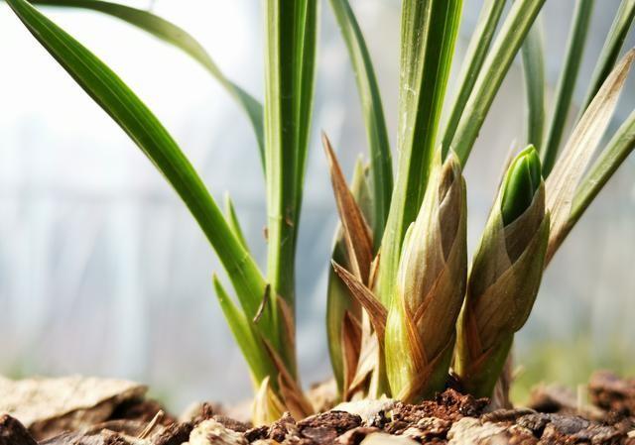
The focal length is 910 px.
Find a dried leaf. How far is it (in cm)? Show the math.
Position in the image: (350, 220)
Edges: (322, 133), (366, 281)
Size in the image = sqrt((366 - 322)^2 + (281 - 133)^2) = 154 px
Actual size: about 4.3 cm
Depth = focal length * actual size / size in the image = 910 * 4.3 / 154 = 25.4 cm
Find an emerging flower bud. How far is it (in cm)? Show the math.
Position in the image: (429, 289)
Edges: (409, 400), (450, 153)
Size in the image = sqrt((450 - 409)^2 + (400 - 153)^2) = 250 px
Actual size: about 5.8 cm
Depth = focal length * actual size / size in the image = 910 * 5.8 / 250 = 21.1 cm
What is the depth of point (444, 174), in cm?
20.8
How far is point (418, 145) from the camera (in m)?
0.219
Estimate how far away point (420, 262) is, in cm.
20.8
